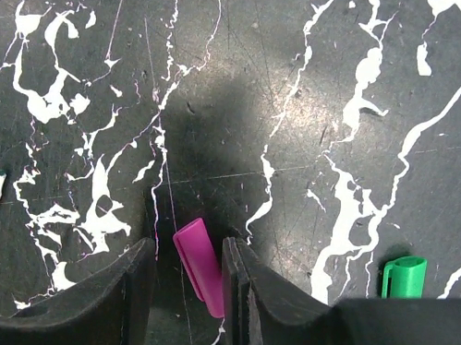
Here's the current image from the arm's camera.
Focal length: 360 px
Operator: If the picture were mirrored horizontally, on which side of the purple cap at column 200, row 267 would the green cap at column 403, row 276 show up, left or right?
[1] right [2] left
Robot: 2
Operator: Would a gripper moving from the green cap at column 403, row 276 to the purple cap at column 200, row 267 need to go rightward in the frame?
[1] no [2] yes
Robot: 1
